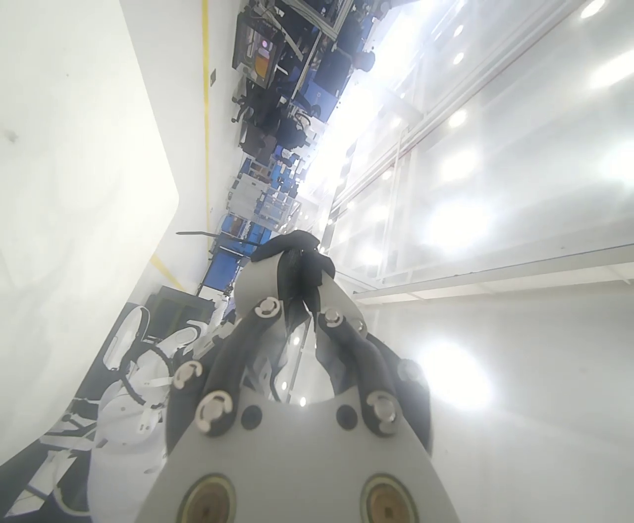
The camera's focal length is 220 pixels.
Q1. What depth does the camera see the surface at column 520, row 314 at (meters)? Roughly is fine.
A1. about 4.6 metres

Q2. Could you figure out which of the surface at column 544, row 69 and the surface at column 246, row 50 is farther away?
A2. the surface at column 544, row 69

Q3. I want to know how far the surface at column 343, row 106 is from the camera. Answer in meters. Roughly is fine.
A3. about 7.9 metres

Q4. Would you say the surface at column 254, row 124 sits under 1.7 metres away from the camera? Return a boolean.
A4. false

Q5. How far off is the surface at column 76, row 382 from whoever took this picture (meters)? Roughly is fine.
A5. about 0.5 metres

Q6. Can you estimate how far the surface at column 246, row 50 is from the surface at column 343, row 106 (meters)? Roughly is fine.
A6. about 6.7 metres

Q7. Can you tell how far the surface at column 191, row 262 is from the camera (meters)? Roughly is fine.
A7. about 4.6 metres

